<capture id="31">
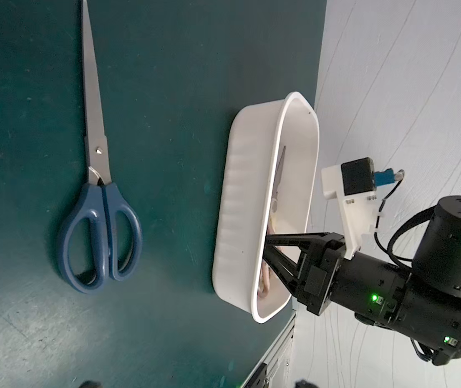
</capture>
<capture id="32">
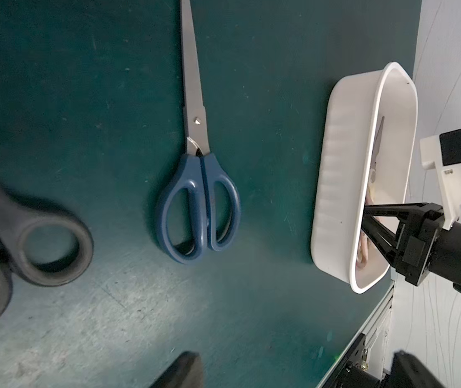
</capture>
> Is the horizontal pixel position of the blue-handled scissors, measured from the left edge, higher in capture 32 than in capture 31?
yes
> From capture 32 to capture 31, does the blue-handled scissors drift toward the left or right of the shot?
left
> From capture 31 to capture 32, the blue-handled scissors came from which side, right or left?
left
